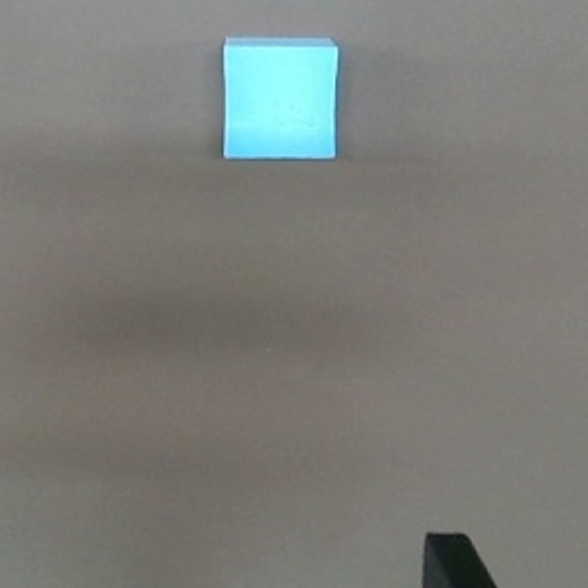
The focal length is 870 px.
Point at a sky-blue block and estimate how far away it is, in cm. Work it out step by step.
Pixel: (280, 79)
Endpoints: (281, 39), (281, 157)
Span in pixels = 157 - 39 = 118 px
Actual span ≈ 6.5 cm
Depth = focal length * actual span / span in pixels = 870 * 6.5 / 118 = 47.9 cm
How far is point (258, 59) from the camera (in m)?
0.466
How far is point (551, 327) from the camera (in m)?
0.550
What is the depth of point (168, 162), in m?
0.522
